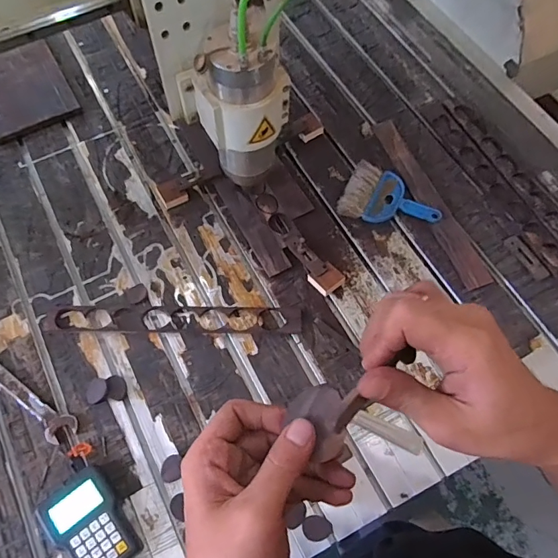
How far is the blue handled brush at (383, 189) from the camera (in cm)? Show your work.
Edges: (347, 182), (440, 220)
Real size across the view ≈ 19.8 cm
Size in the image = sqrt((440 - 347)^2 + (220 - 182)^2) = 100 px
Focal length ≈ 440 px
Depth = focal length * real size / size in the image = 440 * 19.8 / 100 = 87.1 cm
